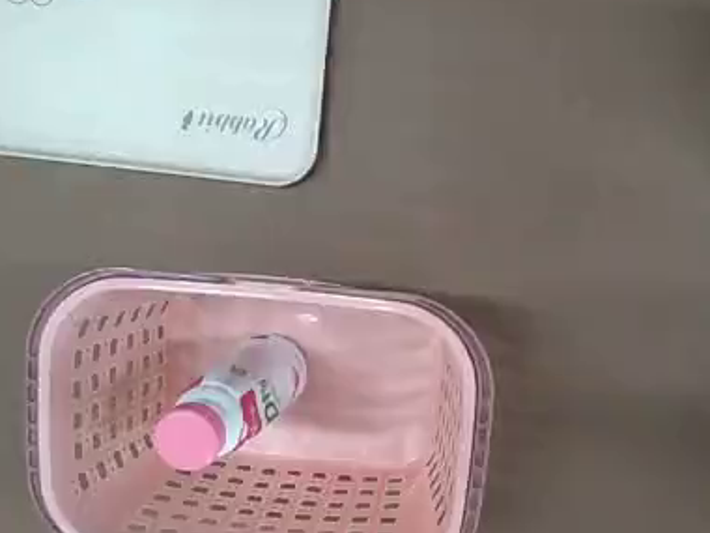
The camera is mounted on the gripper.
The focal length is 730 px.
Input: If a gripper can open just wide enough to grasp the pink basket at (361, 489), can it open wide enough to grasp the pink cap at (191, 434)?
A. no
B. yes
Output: B. yes
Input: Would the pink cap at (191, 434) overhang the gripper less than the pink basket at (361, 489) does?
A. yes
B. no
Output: A. yes
